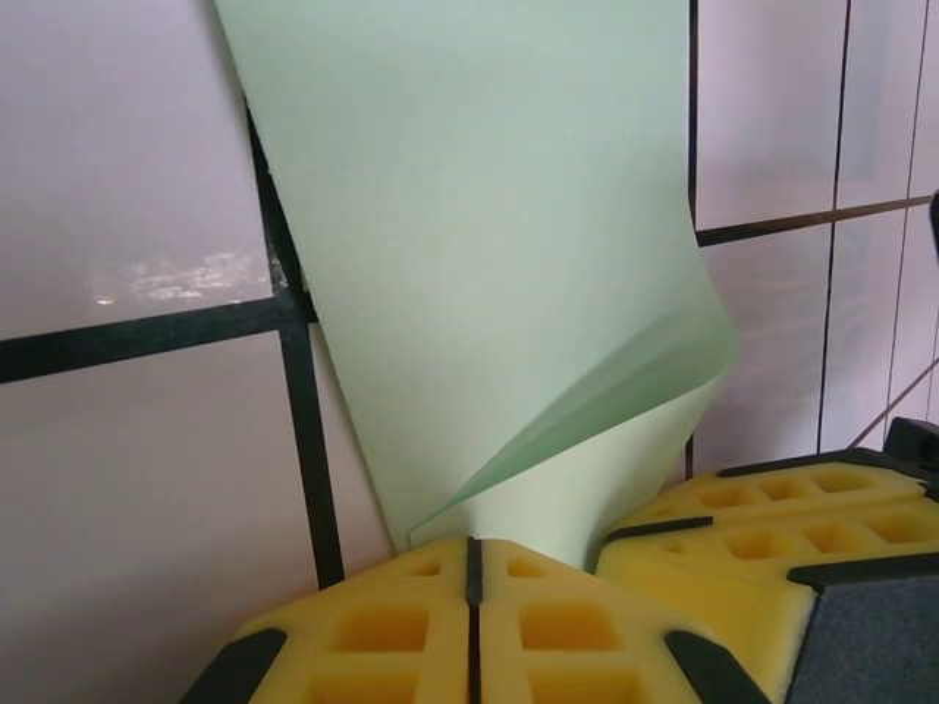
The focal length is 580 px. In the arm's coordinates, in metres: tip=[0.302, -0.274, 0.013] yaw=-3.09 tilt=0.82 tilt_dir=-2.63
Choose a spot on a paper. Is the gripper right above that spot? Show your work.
Paper: at (477, 157)
Spot straight below the gripper: (458, 557)
Error right in the picture ≈ 0.002 m
Error up in the picture ≈ 0.064 m
Picture right, in the arm's axes = (cos(yaw), sin(yaw)) = (cos(-3.09), sin(-3.09)) = (-0.999, -0.052)
Picture up, in the arm's axes = (-sin(yaw), cos(yaw)) = (0.052, -0.999)
Move = error right × picture right + error up × picture up = 0.002 × (-0.999, -0.052) + 0.064 × (0.052, -0.999) = (0.001, -0.064) m
New position = tip + move = (0.302, -0.274) + (0.001, -0.064) = (0.303, -0.338) m
Length of the move = √(0.001² + (-0.064)²) = 0.064 m
Lined up (within 0.02 m)? 0.064 ≥ 0.02, so no
